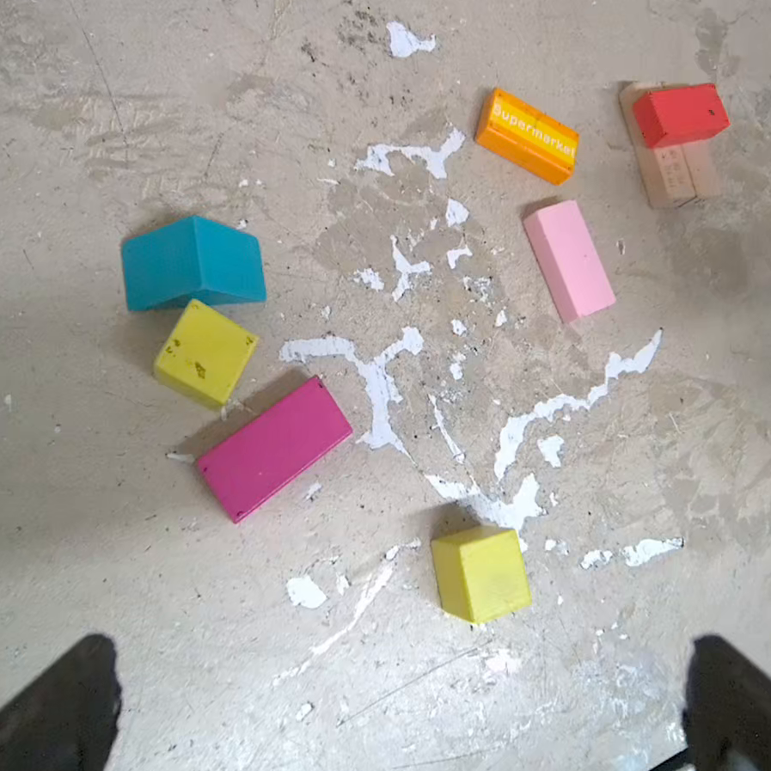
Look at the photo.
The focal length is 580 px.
How wide should I open the fingers to get around the teal block located at x=195, y=259, in inches? Tell me briefly. Approximately 1.2 in.
How wide should I open the fingers to get around the yellow-green cube located at x=482, y=584, in inches? Tell me briefly. Approximately 1.5 in.
How wide should I open the fingers to get around the magenta block located at x=298, y=431, in inches? Tell me briefly. Approximately 1.1 in.
From the image, estimate how long the magenta block located at x=298, y=431 really is. I need it in inches. Tell me briefly. 2.3 in or so.
How far does the teal block located at x=195, y=259 extend at its longest, in inches? Tell me briefly. 2.2 in or so.
